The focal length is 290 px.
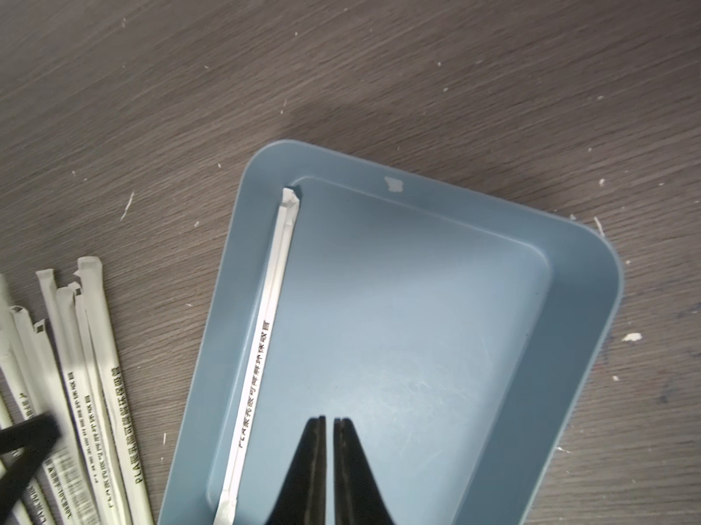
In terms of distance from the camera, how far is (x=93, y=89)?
21.7 cm

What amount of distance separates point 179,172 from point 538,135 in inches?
9.05

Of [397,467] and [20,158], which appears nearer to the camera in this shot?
[397,467]

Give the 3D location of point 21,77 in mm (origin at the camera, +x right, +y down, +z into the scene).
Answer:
(-269, -141, 229)

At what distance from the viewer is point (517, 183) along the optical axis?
168 millimetres

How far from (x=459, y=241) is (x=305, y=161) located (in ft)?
0.318

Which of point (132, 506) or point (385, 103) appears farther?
point (132, 506)

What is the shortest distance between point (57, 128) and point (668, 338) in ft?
1.407

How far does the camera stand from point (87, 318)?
0.231 metres

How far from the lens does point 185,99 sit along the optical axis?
20.3 centimetres

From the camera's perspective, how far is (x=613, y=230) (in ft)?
0.531

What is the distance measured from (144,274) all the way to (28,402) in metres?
0.175

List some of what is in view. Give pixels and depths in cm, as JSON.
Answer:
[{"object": "storage box", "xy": [585, 318], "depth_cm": 14.7}]

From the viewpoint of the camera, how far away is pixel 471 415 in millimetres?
180

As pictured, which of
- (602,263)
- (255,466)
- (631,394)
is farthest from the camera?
(255,466)

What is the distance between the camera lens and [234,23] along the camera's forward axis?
19.2cm

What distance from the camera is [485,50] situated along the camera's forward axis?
6.56 inches

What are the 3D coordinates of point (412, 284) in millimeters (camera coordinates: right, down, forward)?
(37, 12, 179)
